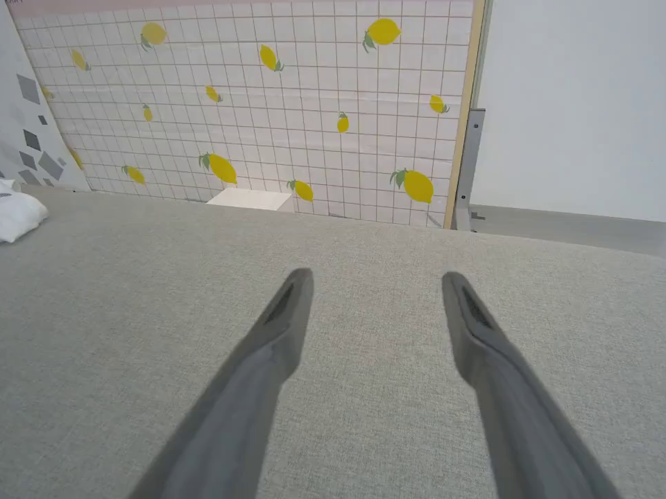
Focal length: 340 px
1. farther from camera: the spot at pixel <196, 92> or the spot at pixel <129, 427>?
spot at pixel <196, 92>
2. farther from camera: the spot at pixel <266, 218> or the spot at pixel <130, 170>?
spot at pixel <130, 170>
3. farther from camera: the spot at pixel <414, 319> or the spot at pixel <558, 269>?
spot at pixel <558, 269>
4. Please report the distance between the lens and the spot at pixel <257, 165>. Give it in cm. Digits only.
104.1
